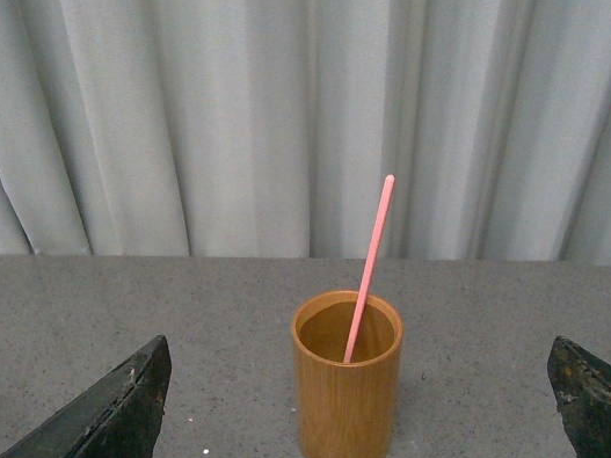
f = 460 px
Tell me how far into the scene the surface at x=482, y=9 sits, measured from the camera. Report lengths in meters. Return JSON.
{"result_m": 0.508}

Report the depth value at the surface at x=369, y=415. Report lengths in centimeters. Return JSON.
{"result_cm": 33.0}

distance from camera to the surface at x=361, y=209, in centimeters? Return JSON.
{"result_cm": 62.8}

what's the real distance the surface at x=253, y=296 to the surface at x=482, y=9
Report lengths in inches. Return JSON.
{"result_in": 16.6}

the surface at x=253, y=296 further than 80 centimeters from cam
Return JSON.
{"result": false}

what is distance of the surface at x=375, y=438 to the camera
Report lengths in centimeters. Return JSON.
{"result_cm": 34.8}

